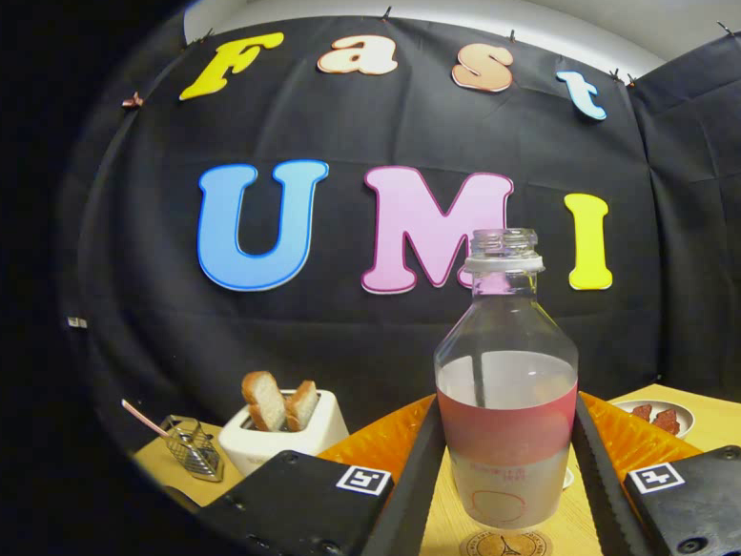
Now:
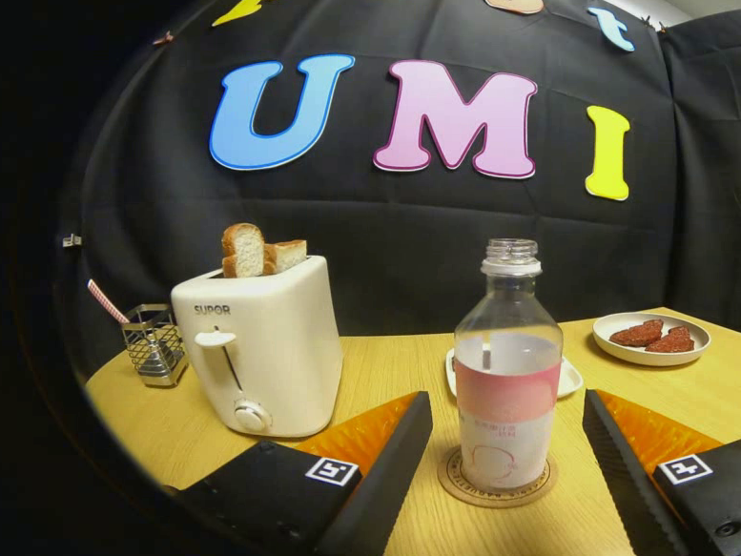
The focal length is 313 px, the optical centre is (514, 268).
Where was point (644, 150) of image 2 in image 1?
[624, 229]
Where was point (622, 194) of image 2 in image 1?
[606, 282]
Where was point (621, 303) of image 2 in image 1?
[615, 383]
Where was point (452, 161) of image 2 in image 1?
[437, 279]
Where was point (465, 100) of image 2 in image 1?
[443, 210]
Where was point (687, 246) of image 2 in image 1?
[675, 315]
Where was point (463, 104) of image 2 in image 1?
[441, 215]
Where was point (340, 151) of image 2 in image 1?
[329, 274]
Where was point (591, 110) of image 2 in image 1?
[569, 199]
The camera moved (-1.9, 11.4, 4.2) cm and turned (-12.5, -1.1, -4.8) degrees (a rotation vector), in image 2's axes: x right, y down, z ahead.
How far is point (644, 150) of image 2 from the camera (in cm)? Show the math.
Same point in image 1: (624, 229)
Lens distortion: too large to triangulate
Depth ≈ 88.7 cm
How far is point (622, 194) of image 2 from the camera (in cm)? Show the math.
Same point in image 1: (606, 282)
Lens distortion: too large to triangulate
Depth ≈ 84.3 cm
